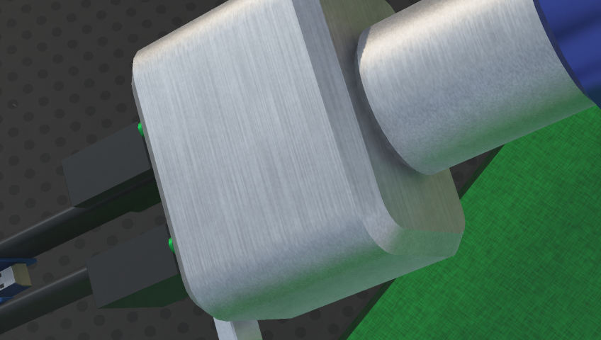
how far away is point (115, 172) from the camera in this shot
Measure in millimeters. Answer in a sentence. The range from the camera to point (115, 172) is 343mm.
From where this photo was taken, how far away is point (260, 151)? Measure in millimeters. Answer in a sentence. From where the picture was taken, point (260, 151) is about 301mm away.
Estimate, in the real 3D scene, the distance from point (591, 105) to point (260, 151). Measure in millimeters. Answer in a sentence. A string stretched from point (591, 105) to point (260, 151) would measure 82mm.
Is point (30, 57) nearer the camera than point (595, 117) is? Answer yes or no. Yes.
